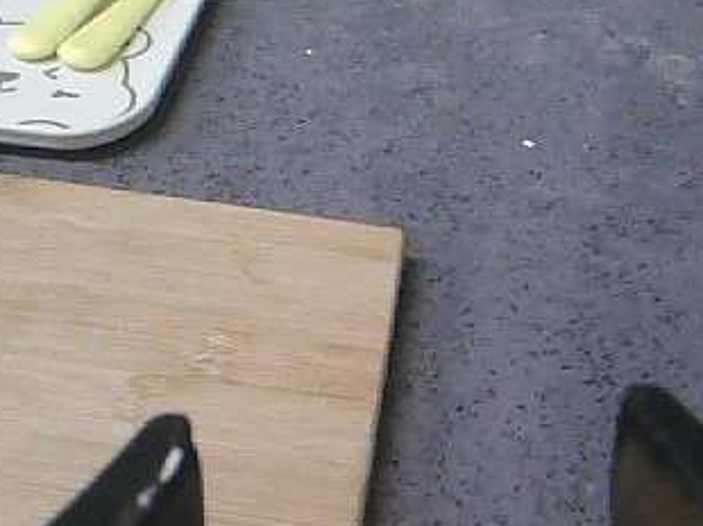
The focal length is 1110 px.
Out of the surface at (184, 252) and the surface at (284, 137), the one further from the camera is the surface at (284, 137).
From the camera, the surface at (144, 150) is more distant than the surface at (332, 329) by 95mm.
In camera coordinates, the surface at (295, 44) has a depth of 530mm.
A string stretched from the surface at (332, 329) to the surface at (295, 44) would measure 213mm.
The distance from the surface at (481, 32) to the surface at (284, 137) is 140mm.
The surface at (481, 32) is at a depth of 551mm.
